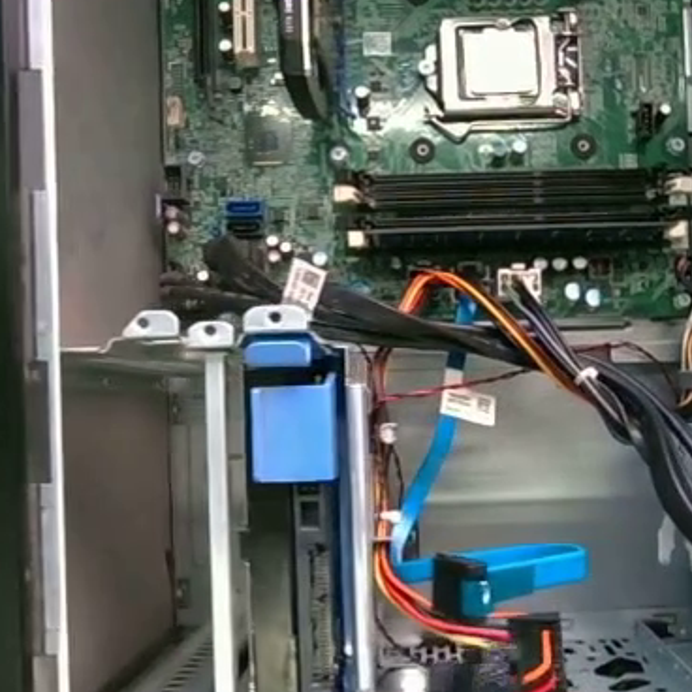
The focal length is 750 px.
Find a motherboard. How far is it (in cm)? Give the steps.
Location: (386, 110)
Edge pixels: (166, 132), (687, 132)
Size in pixels = 687 - 166 = 521 px
Actual size ≈ 24.1 cm
Distance from the camera = focal length · actual size / size in pixels = 750 · 24.1 / 521 = 34.7 cm
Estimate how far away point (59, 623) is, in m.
0.191
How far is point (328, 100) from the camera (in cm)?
31.7
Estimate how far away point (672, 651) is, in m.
0.312
